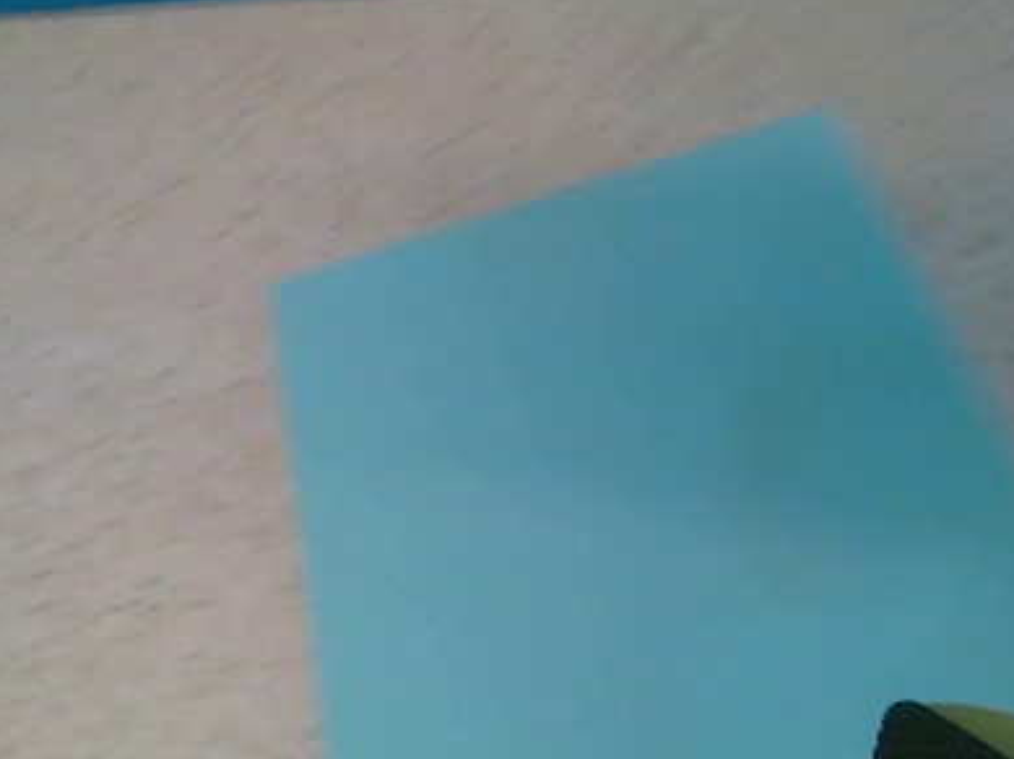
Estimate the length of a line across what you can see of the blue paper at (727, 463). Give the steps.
Real size ≈ 18.8 cm
Edges: (308, 553), (989, 408)
Size in pixels = √((989 − 308)² + (553 − 408)²) = 696 px
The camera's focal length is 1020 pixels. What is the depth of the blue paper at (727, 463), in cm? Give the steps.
Distance from the camera = focal length × real size / size in pixels = 1020 × 18.8 / 696 = 27.6 cm
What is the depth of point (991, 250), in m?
0.281
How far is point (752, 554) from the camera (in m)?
0.262
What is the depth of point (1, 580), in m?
0.329
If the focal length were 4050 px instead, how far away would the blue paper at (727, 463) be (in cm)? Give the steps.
Distance from the camera = focal length × real size / size in pixels = 4050 × 18.8 / 696 = 109.4 cm
